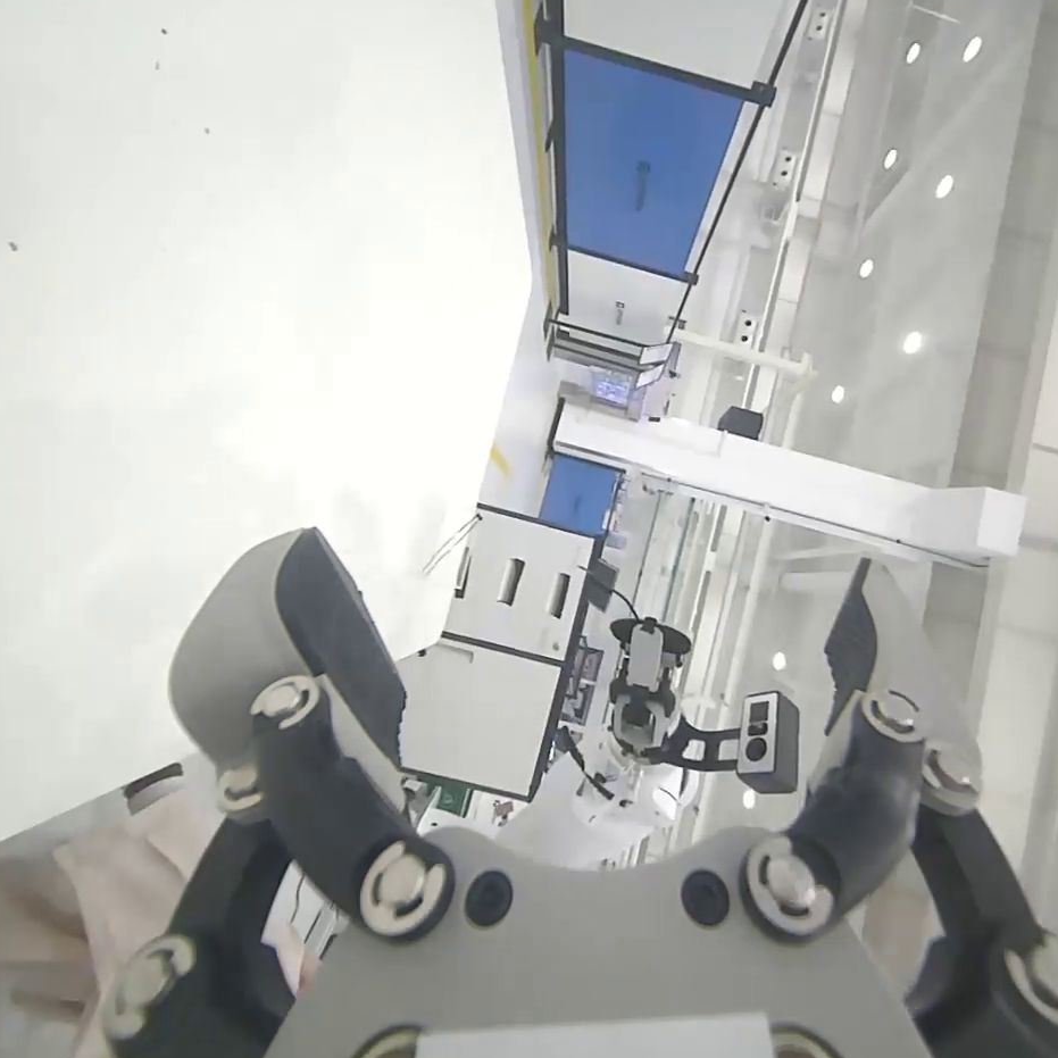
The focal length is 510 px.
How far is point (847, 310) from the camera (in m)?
5.637
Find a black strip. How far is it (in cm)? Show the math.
Position in the image: (759, 93)
Edges: (562, 45), (774, 97)
Size in the image = √((774 − 562)² + (97 − 45)²) = 218 px
True size ≈ 92.3 cm
Depth = focal length × true size / size in the image = 510 × 92.3 / 218 = 215.9 cm
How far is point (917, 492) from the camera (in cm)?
403.1
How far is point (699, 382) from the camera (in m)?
5.772
